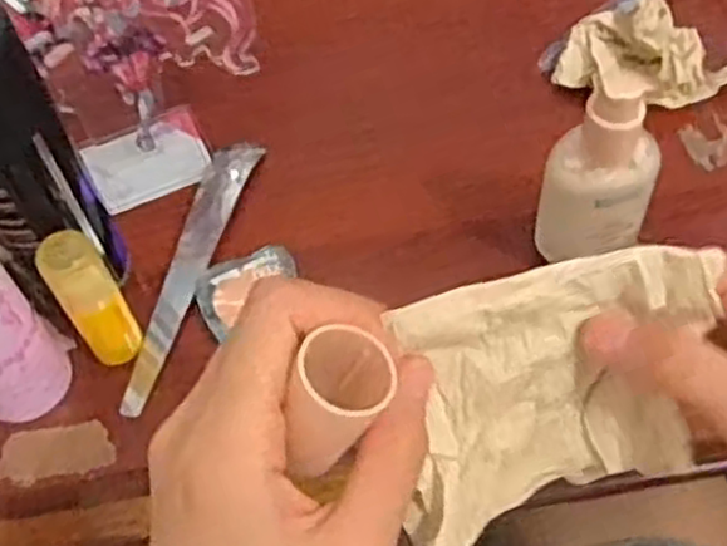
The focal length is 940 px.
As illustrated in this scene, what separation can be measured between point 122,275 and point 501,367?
20.9cm

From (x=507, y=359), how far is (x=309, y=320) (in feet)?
0.20

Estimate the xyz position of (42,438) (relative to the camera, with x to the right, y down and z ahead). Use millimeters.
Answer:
(-127, 66, 381)

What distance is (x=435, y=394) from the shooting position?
0.868ft

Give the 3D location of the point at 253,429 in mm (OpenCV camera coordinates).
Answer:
(-26, 38, 227)

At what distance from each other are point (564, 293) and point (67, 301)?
0.641ft

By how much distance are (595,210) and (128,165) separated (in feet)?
0.74

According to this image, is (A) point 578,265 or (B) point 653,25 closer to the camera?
(A) point 578,265

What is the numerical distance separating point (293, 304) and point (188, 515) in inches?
2.21

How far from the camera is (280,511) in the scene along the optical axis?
0.23m

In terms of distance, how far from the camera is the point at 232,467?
0.23 meters

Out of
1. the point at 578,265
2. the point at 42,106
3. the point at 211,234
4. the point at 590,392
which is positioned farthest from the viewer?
the point at 211,234

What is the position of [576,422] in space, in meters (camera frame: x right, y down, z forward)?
(0.064, 0.045, 0.278)

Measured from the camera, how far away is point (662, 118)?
441 millimetres

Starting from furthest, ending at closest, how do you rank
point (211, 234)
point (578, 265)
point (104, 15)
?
point (211, 234) > point (104, 15) > point (578, 265)

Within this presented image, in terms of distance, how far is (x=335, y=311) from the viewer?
24.0 cm

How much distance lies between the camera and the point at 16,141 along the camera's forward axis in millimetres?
339

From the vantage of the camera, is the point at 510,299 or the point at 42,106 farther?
the point at 42,106

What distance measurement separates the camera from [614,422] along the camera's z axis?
27.6 centimetres

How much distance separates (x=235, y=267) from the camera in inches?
15.96

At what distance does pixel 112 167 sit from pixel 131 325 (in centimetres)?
10.4

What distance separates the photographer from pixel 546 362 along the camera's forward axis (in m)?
0.26

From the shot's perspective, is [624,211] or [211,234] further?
[211,234]
